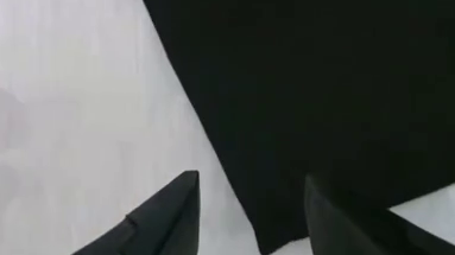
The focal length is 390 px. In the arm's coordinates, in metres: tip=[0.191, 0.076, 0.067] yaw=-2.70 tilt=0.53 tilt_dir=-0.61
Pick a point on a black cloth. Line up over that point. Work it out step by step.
Black cloth: pixel (375, 29)
Going straight down, the gripper lands at: (287, 173)
Error right in the picture: about 0.042 m
Error up in the picture: about 0.068 m
Picture right, in the arm's axes = (cos(yaw), sin(yaw)) = (cos(-2.70), sin(-2.70)) = (-0.904, -0.427)
Picture up, in the arm's axes = (-sin(yaw), cos(yaw)) = (0.427, -0.904)
Move = error right * picture right + error up * picture up = 0.042 * (-0.904, -0.427) + 0.068 * (0.427, -0.904) = (-0.009, -0.079) m
Goal = tip + move = (0.191, 0.076) + (-0.009, -0.079) = (0.182, -0.003) m
Distance to move = sqrt((-0.009)^2 + (-0.079)^2) = 0.080 m
Lined up to begin with (within 0.02 m)? 0.080 >= 0.02, so no
